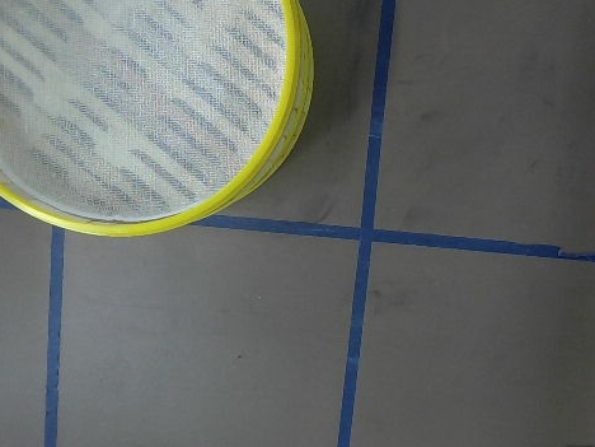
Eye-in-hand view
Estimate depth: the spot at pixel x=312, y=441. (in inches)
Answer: ~19.1 in
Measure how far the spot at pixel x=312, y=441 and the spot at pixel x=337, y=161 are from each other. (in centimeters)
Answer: ~23.2 cm
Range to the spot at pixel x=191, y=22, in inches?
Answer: ~14.7 in
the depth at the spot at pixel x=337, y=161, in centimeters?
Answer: ~46.0 cm
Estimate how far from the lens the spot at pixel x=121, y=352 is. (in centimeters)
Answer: ~49.0 cm
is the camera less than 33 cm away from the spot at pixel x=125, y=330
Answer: no
